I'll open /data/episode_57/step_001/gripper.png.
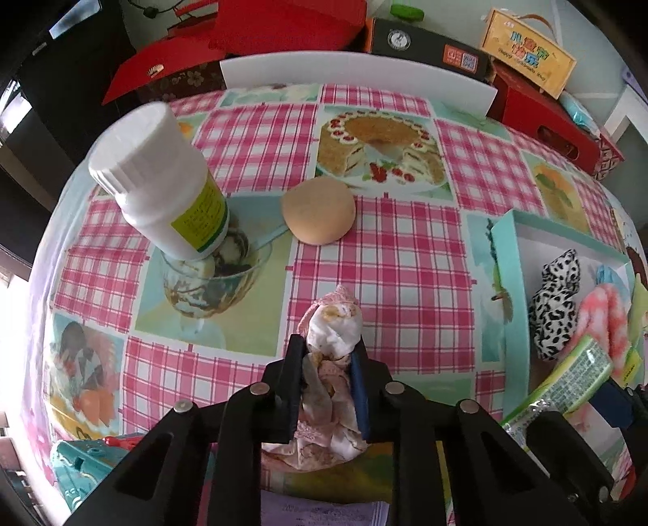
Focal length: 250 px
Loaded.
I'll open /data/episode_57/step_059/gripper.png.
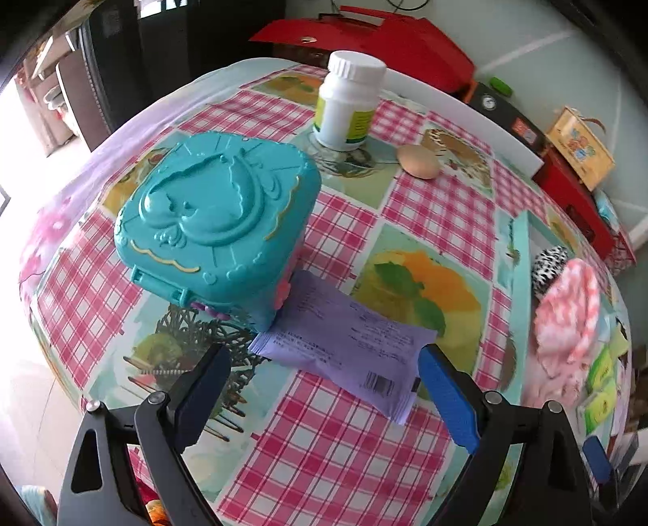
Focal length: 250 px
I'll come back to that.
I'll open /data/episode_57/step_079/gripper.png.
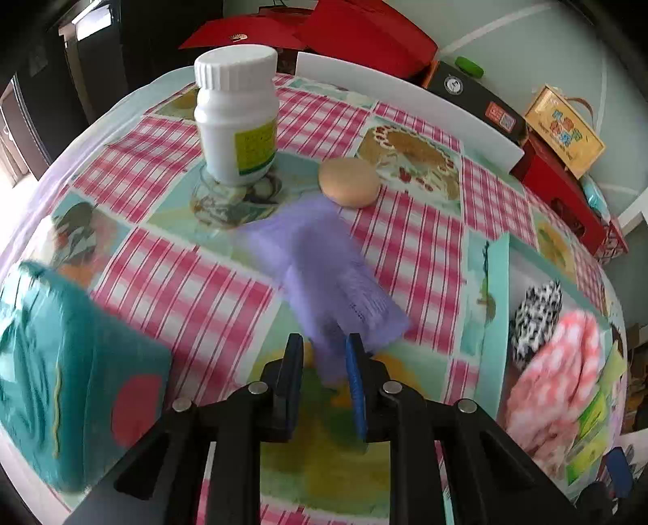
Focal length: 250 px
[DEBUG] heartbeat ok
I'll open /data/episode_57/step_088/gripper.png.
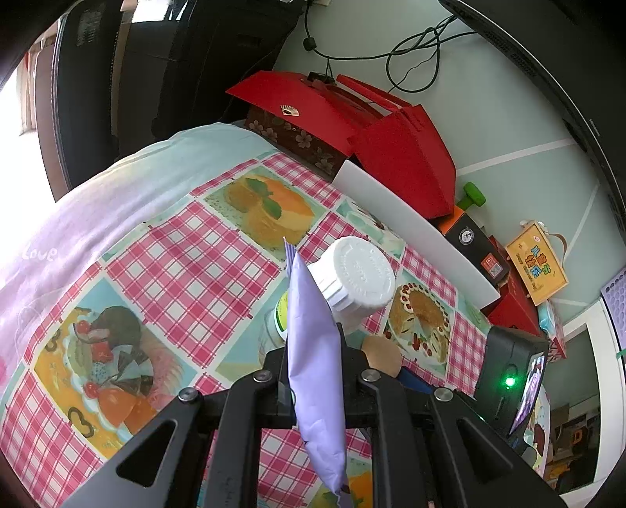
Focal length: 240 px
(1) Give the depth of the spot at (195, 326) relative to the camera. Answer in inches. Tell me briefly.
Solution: Somewhere near 6.9 in.
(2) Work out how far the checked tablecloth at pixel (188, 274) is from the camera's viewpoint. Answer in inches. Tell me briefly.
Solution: I'd say 7.5 in.
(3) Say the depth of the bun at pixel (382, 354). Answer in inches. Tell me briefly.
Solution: I'd estimate 8.6 in.
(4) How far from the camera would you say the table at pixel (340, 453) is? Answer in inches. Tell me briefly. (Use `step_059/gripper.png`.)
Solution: Estimated at 4.8 in.
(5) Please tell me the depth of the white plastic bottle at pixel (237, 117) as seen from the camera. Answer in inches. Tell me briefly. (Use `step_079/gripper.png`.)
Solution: Looks like 4.7 in.
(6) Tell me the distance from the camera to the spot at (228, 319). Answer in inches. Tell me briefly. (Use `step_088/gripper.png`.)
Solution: I'd estimate 7.5 in.
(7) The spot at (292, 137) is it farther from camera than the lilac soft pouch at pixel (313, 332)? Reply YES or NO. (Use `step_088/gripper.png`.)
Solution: YES
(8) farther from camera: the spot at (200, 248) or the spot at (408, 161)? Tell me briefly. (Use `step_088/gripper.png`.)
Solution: the spot at (408, 161)
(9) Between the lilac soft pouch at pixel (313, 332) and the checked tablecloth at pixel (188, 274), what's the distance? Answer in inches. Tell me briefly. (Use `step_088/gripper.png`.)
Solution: Close to 5.9 in.
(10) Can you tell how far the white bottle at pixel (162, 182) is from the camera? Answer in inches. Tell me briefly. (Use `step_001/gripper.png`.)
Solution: Around 3.6 in.
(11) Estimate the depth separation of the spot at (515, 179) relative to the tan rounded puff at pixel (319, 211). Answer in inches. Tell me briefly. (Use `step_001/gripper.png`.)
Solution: About 1.2 in.
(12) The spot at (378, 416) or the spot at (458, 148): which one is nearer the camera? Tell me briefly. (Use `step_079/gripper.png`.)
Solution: The spot at (378, 416) is closer.
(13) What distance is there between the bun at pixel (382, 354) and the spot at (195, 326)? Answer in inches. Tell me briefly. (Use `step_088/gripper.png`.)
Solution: My estimate is 6.8 in.
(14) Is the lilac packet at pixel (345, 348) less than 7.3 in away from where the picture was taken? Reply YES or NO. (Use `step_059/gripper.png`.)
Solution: YES
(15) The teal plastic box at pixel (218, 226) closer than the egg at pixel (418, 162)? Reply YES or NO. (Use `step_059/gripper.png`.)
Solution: YES
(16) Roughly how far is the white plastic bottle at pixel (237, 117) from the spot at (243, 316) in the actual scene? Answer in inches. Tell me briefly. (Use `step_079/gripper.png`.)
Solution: Straight line: 4.7 in.
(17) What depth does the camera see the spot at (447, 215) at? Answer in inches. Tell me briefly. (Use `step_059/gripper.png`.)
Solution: I'd estimate 8.6 in.
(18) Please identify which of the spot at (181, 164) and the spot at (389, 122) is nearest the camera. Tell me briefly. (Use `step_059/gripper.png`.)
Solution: The spot at (181, 164) is closest.
